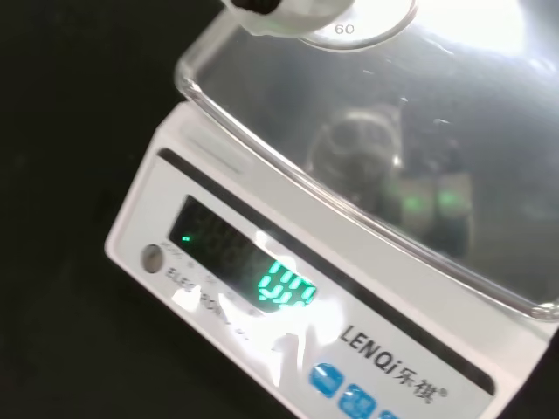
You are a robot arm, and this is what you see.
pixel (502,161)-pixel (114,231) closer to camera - pixel (502,161)
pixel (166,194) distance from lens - 26 cm
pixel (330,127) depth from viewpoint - 22 cm
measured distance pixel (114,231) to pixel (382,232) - 14 cm
